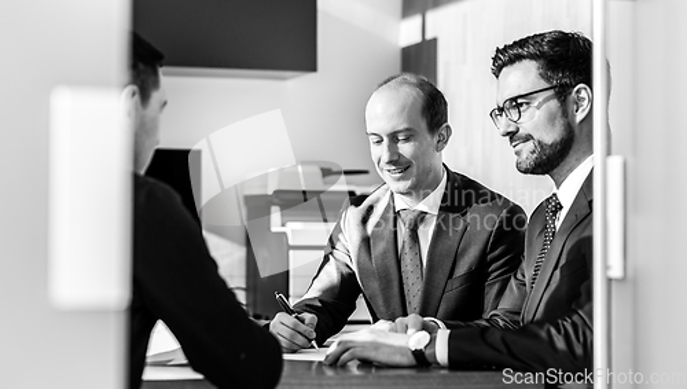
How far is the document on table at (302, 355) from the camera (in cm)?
221.8
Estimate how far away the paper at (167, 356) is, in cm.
207.8
